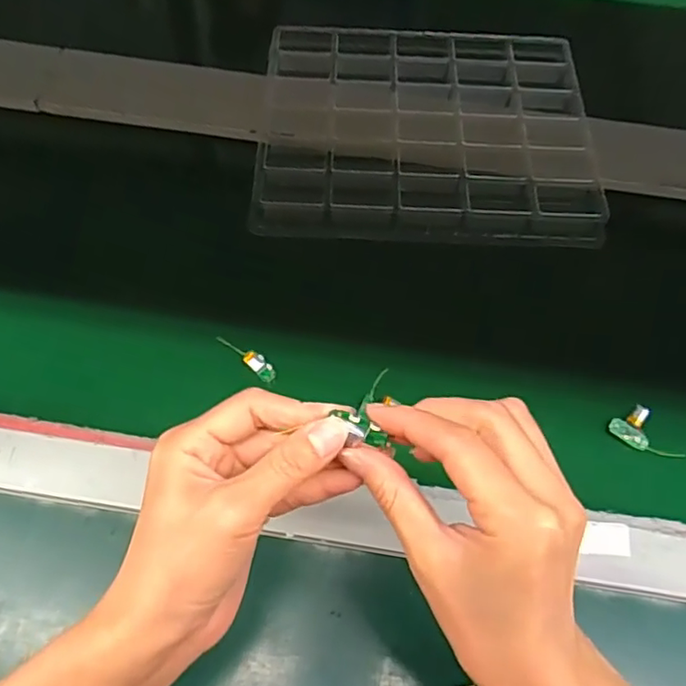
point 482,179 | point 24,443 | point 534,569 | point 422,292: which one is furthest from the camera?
point 422,292

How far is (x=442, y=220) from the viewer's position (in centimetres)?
50.2

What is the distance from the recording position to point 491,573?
22.0 centimetres

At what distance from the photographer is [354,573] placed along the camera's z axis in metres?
0.368

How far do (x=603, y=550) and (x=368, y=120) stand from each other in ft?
1.285

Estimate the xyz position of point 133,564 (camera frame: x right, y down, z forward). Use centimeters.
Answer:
(-8.4, 8.9, 23.9)

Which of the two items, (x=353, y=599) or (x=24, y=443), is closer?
(x=353, y=599)

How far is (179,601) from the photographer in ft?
0.744

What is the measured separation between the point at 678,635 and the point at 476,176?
14.15 inches

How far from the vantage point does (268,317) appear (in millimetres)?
730

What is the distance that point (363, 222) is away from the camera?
0.503 metres

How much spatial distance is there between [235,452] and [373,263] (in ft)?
1.578

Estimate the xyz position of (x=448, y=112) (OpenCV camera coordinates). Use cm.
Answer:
(9.5, -20.8, 53.9)

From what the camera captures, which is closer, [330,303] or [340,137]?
[340,137]

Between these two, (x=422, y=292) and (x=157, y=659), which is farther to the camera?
(x=422, y=292)

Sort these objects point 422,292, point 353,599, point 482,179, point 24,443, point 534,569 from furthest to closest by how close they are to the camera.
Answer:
point 422,292 > point 482,179 > point 24,443 > point 353,599 > point 534,569

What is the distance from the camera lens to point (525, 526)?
0.705ft

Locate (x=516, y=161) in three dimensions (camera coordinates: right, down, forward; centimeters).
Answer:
(14.9, -15.6, 51.2)

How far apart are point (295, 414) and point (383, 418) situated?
0.125 feet

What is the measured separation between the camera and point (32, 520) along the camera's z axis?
37.6 centimetres

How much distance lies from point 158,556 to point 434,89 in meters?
0.484

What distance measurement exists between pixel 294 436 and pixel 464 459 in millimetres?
72

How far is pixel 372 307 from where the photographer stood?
730mm
